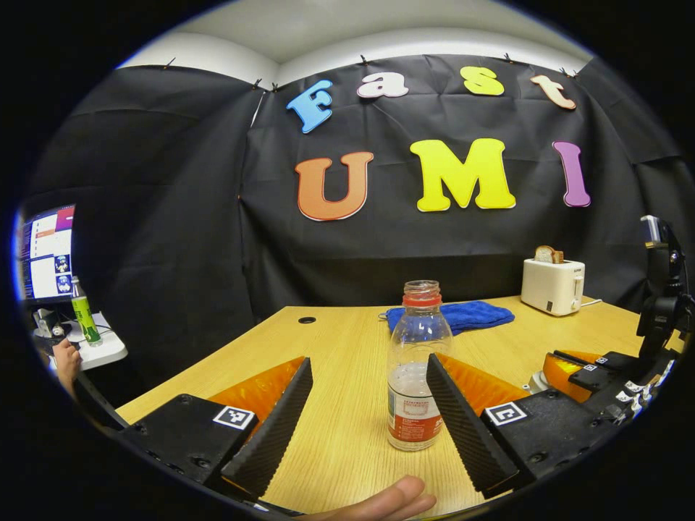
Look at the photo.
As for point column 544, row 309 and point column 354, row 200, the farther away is point column 354, row 200.
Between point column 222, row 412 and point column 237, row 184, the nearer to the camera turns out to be point column 222, row 412.
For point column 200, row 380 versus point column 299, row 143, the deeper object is point column 299, row 143.
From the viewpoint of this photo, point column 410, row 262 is 71.3 cm away.
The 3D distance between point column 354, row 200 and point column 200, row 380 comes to 71.7 cm.
